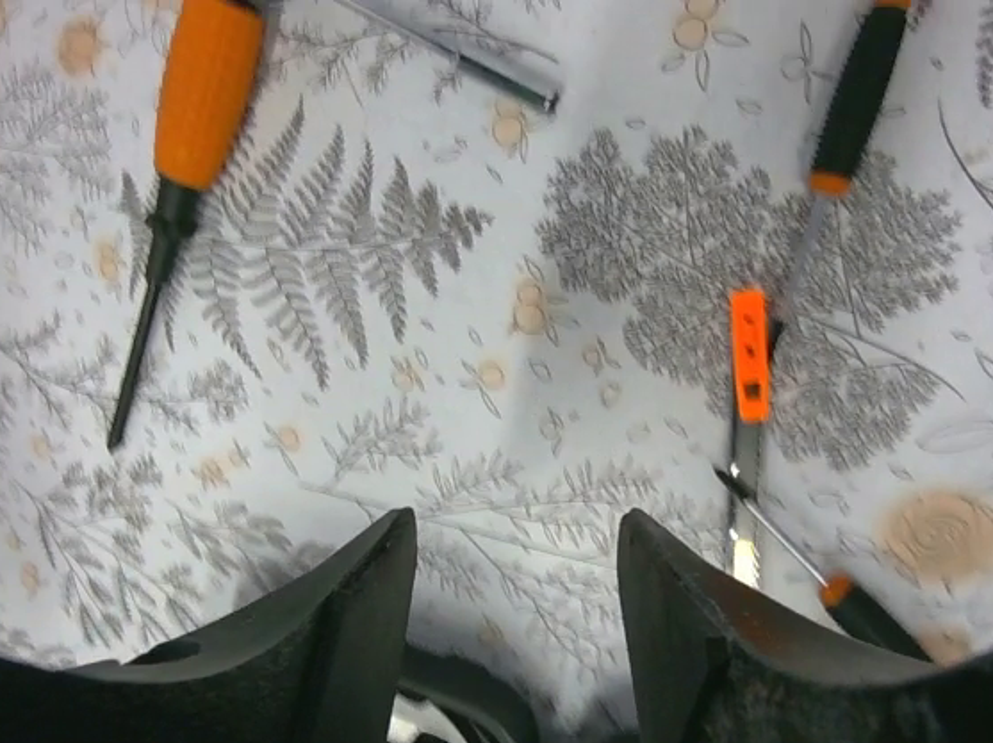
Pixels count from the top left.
Is the handle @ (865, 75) lost if only the left half of the frame is kept?
[a] no [b] yes
Answer:
b
Would an arrow drawn from the gripper pointing away from the handle aim to the left or right?
[a] left [b] right
Answer:
a
